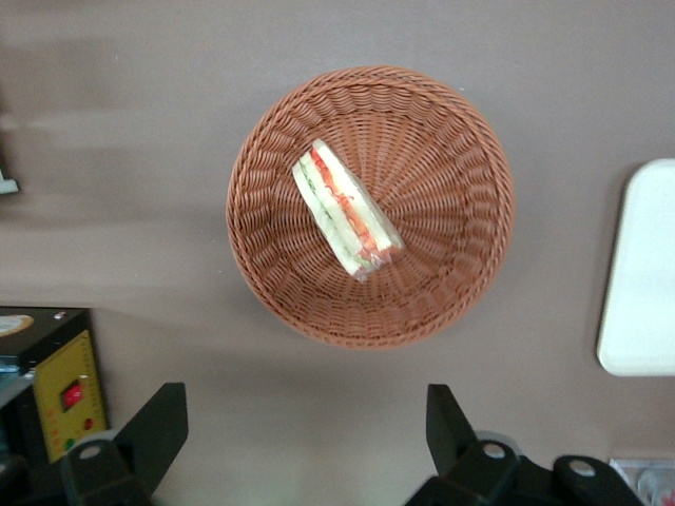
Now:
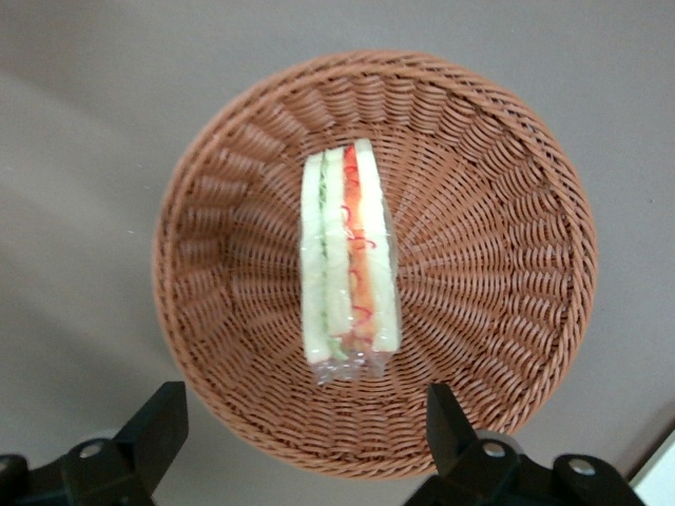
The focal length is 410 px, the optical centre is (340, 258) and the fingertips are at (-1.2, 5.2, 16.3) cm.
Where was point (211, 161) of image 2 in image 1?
[246, 183]
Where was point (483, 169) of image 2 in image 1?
[427, 126]
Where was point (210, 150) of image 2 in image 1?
[243, 175]
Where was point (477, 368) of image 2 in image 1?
[452, 261]
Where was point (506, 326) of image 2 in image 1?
[468, 228]
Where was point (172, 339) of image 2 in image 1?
[266, 298]
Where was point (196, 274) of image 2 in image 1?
[263, 254]
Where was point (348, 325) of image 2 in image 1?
[360, 245]
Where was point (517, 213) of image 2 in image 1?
[455, 150]
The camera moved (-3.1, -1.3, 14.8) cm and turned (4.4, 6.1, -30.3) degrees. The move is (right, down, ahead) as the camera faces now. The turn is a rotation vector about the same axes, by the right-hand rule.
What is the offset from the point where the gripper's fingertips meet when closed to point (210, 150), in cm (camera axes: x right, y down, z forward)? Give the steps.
Same point in image 1: (243, 175)
Lens distortion: too large to triangulate
Depth ≈ 25.6 cm
Right of the camera = (x − centre x) × depth / focal length = (210 − 340) × 25.6 / 410 = -8.1 cm
Down from the camera = (y − centre y) × depth / focal length = (150 − 258) × 25.6 / 410 = -6.7 cm
Offset = (right, down, depth) − fingertips = (-8.1, -6.7, 25.6) − (-1.2, 5.2, 16.3) = (-6.9, -11.9, 9.3) cm
Would the fingertips close on that exact spot? no
